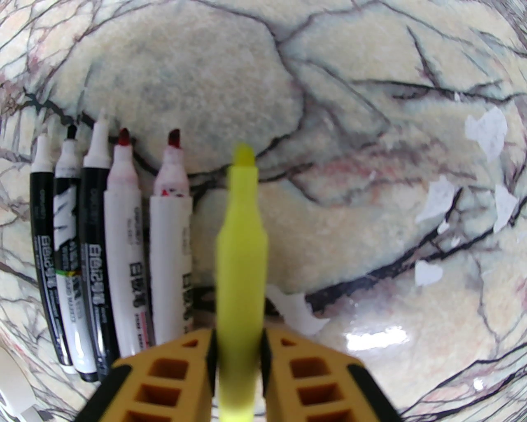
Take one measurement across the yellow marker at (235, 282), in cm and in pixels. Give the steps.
Real span: about 1.5 cm
Endpoints: (216, 282), (265, 282)
Span in pixels = 265 - 216 = 49 px
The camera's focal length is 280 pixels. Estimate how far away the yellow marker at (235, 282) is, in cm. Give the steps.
Depth = focal length * real span / span in pixels = 280 * 1.5 / 49 = 8.6 cm
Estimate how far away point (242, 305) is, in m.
0.082
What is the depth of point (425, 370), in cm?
8.6
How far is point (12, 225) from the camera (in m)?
0.128
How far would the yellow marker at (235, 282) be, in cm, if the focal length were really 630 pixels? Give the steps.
Depth = focal length * real span / span in pixels = 630 * 1.5 / 49 = 19.3 cm
